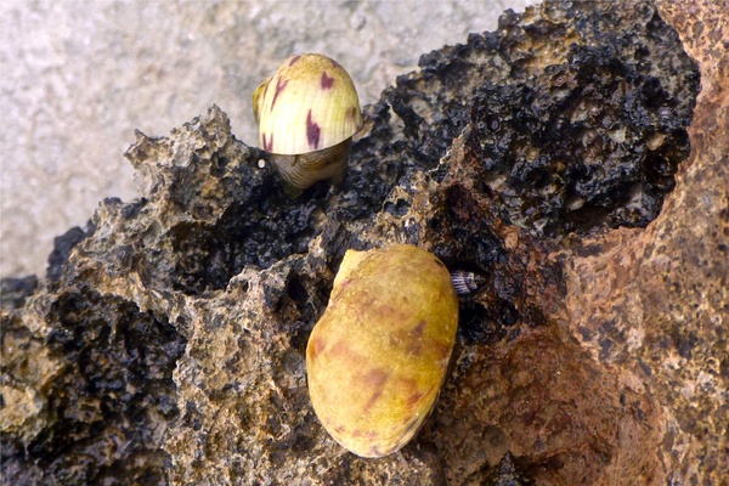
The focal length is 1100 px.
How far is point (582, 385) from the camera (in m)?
0.12
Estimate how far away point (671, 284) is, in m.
0.11
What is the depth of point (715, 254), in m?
0.10
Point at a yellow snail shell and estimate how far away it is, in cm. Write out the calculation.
Pixel: (382, 346)
Edge pixels: (355, 453), (408, 247)
Apparent size = √((408 - 355)² + (453 - 247)²) = 213 px
Physical size ≈ 2.2 cm
Distance = focal length · physical size / apparent size = 1100 · 2.2 / 213 = 11.4 cm
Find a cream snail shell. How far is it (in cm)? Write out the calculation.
Pixel: (308, 119)
Edge pixels: (308, 54), (308, 186)
Apparent size = 186 - 54 = 132 px
Physical size ≈ 1.6 cm
Distance = focal length · physical size / apparent size = 1100 · 1.6 / 132 = 13.3 cm
